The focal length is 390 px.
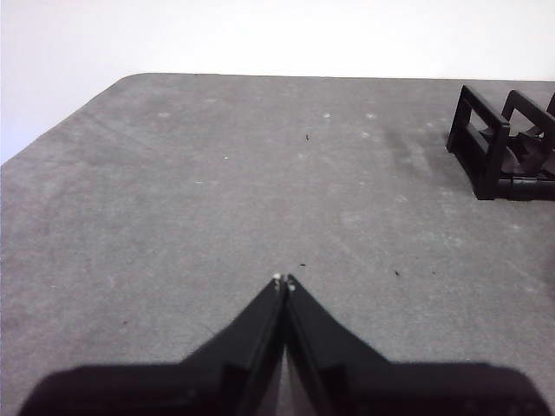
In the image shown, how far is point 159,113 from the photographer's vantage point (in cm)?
57.7

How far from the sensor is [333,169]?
0.44m

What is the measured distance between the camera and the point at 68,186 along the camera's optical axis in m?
0.41

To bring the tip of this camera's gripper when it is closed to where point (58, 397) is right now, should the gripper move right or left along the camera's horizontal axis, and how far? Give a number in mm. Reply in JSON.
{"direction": "left", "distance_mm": 30}

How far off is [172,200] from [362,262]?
19.3cm

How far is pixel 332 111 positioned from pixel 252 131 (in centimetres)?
13.9

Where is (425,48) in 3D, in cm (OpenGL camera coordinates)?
(25.4, 28.9, -71.1)

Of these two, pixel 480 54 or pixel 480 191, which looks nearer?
pixel 480 191

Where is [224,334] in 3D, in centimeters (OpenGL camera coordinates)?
(-1.4, -2.9, -9.0)

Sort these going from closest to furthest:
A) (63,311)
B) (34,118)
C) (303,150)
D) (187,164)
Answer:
(63,311) < (187,164) < (303,150) < (34,118)

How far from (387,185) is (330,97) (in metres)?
0.28

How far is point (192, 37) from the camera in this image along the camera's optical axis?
71.9 cm

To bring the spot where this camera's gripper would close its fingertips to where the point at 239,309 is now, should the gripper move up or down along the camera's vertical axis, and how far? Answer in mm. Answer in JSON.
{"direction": "down", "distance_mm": 44}

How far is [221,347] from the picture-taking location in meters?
0.08

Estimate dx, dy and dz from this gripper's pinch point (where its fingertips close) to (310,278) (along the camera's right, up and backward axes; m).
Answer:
(0.021, -0.027, -0.168)

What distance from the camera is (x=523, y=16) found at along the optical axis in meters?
0.67

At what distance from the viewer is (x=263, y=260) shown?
0.32m

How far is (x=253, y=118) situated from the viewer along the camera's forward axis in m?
0.57

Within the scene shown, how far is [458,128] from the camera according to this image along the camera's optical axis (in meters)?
0.47

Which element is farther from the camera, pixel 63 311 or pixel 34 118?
pixel 34 118

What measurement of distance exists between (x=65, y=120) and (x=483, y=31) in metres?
0.69

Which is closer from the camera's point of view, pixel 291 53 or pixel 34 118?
pixel 291 53

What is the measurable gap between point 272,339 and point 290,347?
0.037 ft

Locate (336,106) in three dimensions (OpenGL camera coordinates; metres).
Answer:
(0.081, 0.159, -0.611)

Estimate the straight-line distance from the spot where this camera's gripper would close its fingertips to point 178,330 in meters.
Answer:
0.15

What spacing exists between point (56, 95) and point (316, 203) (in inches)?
25.42

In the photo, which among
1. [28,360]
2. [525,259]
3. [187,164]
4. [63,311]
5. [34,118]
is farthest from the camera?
[34,118]
